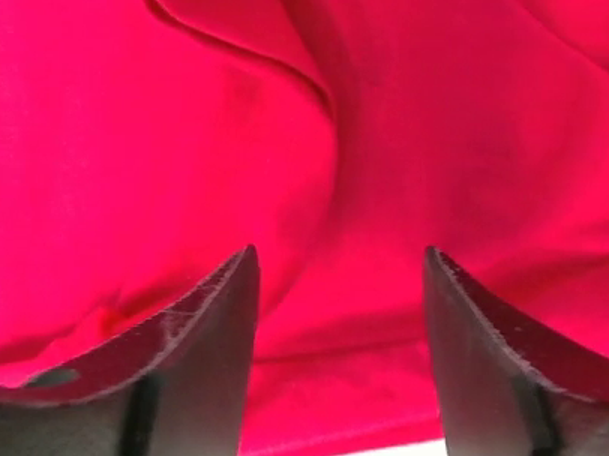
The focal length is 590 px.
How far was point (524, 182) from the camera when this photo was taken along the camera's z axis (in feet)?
0.477

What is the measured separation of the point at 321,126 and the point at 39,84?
0.085 metres

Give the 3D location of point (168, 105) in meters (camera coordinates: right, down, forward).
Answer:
(-0.038, -0.034, 0.164)

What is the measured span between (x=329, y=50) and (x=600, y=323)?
0.324 feet

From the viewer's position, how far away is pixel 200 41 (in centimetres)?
13.2

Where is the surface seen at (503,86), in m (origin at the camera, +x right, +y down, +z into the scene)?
(0.049, -0.035, 0.138)

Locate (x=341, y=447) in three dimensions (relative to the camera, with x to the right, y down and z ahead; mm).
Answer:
(11, 66, 181)

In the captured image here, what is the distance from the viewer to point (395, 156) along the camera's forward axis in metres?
0.151

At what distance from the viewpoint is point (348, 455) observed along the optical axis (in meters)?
0.198

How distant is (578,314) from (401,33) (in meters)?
0.085

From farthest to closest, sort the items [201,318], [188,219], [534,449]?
[188,219], [201,318], [534,449]

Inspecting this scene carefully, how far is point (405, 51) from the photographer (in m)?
0.141

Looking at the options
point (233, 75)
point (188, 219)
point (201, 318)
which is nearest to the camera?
point (201, 318)

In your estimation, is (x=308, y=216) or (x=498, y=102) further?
(x=308, y=216)

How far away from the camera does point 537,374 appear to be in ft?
0.239

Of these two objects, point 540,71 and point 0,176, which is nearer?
point 540,71

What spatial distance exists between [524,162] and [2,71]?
0.150 metres

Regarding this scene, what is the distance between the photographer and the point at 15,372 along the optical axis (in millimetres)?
216

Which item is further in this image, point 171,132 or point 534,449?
point 171,132

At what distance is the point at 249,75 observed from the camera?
15.3cm

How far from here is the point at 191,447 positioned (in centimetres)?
8.9

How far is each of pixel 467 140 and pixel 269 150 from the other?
53 millimetres

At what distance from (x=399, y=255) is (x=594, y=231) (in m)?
0.051
